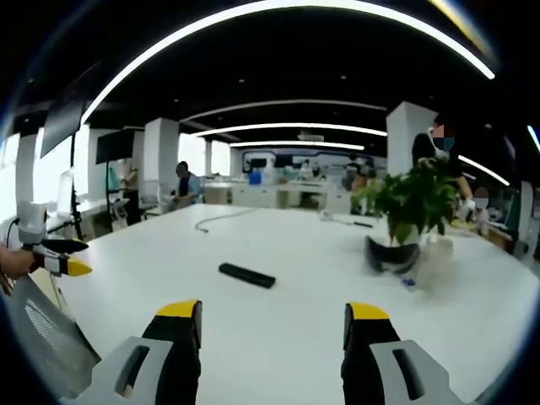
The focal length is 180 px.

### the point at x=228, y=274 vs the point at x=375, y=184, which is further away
the point at x=375, y=184

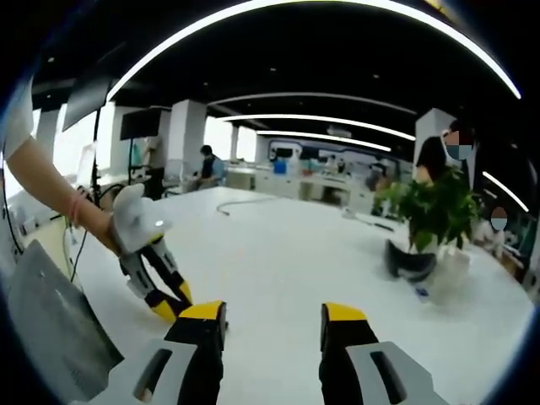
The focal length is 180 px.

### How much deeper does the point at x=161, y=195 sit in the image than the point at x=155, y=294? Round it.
212cm

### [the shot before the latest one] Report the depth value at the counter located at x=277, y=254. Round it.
55cm

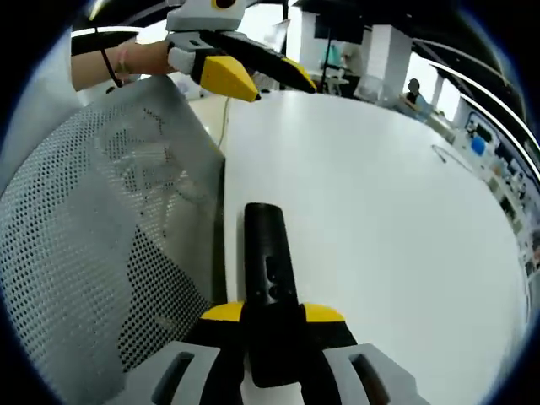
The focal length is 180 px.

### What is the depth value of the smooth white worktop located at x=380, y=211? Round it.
19cm

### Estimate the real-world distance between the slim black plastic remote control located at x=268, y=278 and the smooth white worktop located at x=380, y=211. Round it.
16cm

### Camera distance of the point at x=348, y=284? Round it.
14cm

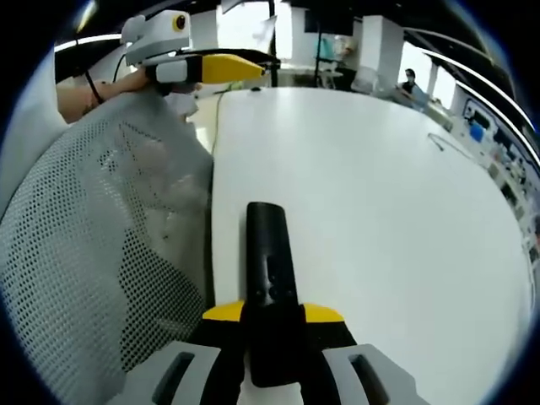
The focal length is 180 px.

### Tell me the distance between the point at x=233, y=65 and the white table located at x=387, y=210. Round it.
22cm

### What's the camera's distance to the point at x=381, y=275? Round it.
14cm

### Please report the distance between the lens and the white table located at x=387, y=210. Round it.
18cm

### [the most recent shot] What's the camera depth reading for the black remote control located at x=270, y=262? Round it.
12cm

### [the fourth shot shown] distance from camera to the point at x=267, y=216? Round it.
14cm

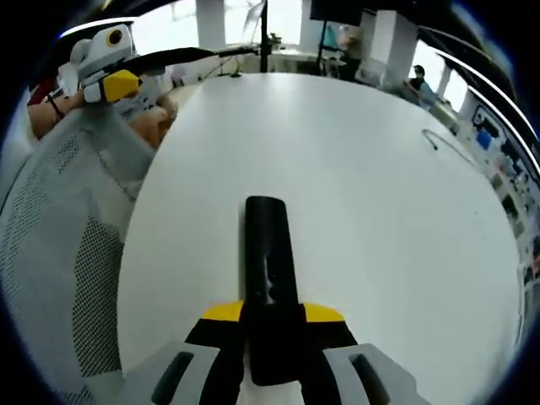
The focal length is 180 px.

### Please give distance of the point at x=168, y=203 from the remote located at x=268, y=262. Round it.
13cm

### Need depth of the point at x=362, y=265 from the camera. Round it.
14cm

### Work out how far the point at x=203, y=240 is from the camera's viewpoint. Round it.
15cm

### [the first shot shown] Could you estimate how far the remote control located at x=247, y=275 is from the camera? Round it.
41cm

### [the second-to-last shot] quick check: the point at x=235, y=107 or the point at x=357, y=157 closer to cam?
the point at x=357, y=157

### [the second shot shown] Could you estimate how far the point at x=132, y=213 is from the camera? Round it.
16cm

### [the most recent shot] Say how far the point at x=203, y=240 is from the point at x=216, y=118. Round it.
24cm

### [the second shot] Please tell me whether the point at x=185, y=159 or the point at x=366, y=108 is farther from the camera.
the point at x=185, y=159

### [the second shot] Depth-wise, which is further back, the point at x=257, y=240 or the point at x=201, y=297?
the point at x=257, y=240

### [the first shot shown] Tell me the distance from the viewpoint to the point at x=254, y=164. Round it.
466cm

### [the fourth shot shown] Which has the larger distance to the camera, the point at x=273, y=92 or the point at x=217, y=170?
the point at x=273, y=92

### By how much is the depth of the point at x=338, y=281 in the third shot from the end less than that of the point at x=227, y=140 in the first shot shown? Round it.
458cm

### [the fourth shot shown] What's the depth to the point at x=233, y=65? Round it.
10cm

